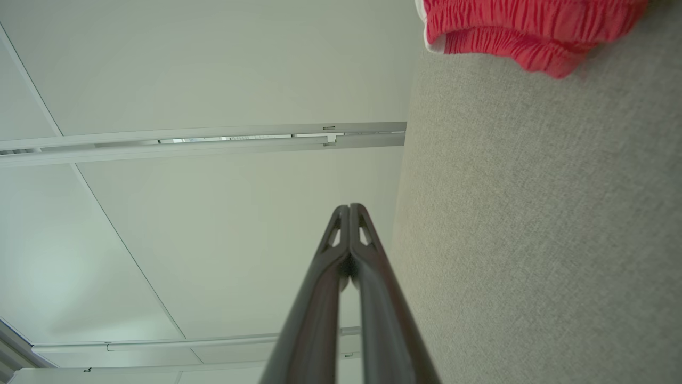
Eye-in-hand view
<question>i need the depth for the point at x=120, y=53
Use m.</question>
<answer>0.614</answer>
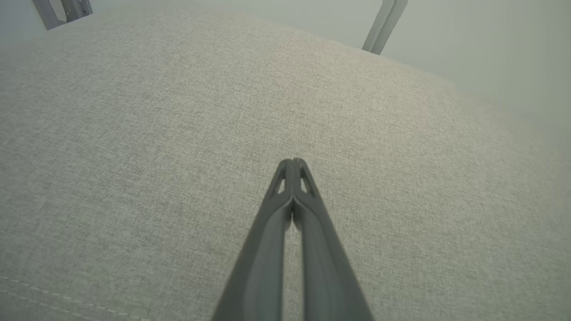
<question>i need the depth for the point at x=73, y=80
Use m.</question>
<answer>0.186</answer>
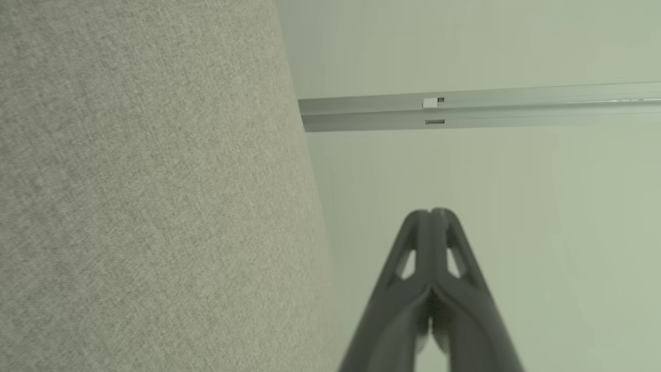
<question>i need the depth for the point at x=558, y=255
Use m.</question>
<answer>0.815</answer>
